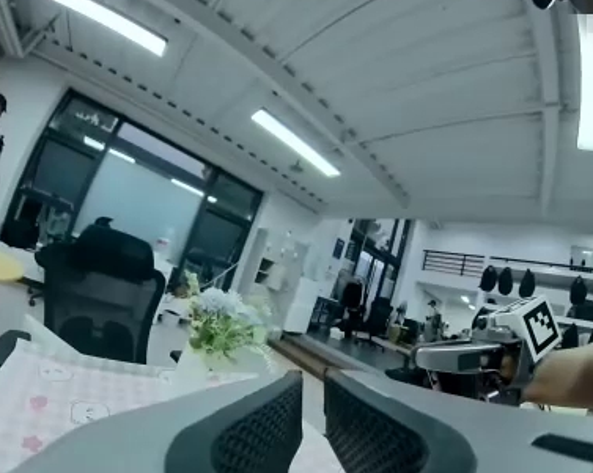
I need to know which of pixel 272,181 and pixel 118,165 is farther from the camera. Pixel 272,181
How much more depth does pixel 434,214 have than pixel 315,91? 1.0 m
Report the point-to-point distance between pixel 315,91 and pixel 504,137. 1.9 m
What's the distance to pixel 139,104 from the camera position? 3.0 m
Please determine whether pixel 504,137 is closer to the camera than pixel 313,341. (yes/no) Yes
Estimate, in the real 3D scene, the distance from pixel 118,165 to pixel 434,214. 4.7 m
